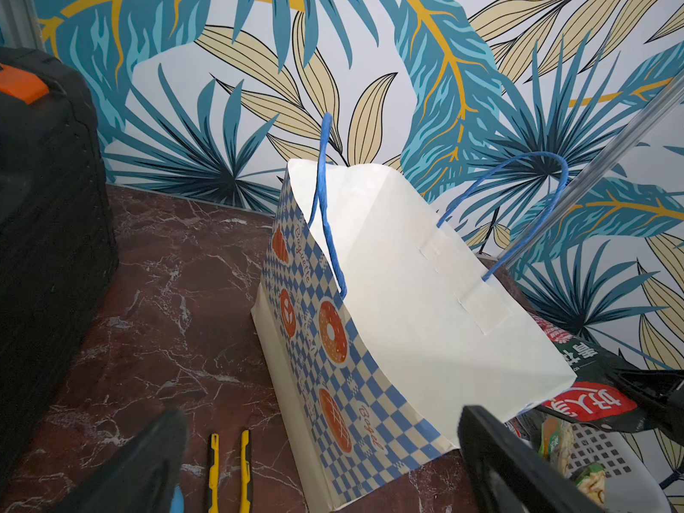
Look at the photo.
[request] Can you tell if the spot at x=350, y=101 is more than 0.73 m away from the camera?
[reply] no
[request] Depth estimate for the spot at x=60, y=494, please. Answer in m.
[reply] Maybe 0.267 m.
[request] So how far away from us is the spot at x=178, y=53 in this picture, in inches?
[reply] 17.9 in from the camera.
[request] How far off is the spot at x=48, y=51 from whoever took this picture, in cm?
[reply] 41.4 cm from the camera.
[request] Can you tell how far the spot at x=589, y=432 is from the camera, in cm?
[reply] Approximately 50.3 cm.
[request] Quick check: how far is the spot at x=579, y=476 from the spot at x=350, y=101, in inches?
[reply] Roughly 26.0 in in a straight line.
